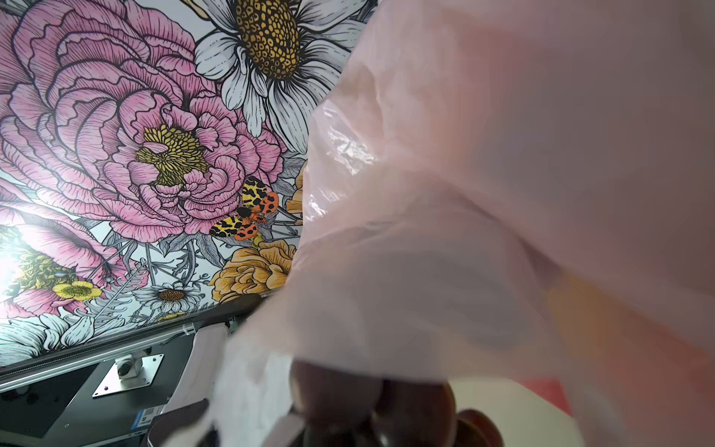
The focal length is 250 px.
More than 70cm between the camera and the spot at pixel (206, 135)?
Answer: No.
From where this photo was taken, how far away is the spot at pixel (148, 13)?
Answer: It's 28.4cm away.
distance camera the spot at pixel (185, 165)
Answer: It's roughly 40.8cm from the lens.
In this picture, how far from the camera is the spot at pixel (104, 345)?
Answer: Depth: 58.8cm.
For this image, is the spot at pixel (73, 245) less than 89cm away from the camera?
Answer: Yes.
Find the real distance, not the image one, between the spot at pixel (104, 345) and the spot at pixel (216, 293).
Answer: Best guess: 26.9cm.
